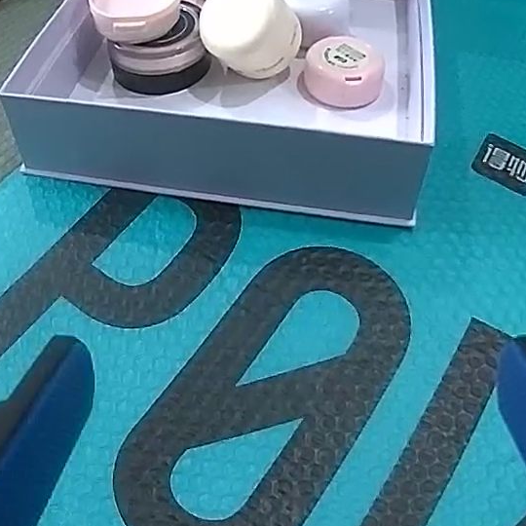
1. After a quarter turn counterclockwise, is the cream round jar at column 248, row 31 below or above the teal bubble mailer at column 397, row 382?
below
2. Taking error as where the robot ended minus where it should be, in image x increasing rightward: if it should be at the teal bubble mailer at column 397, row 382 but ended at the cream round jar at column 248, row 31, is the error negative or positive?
negative
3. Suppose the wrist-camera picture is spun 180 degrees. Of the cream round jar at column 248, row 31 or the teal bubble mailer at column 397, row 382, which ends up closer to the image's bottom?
the cream round jar
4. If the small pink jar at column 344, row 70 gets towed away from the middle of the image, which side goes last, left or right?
left
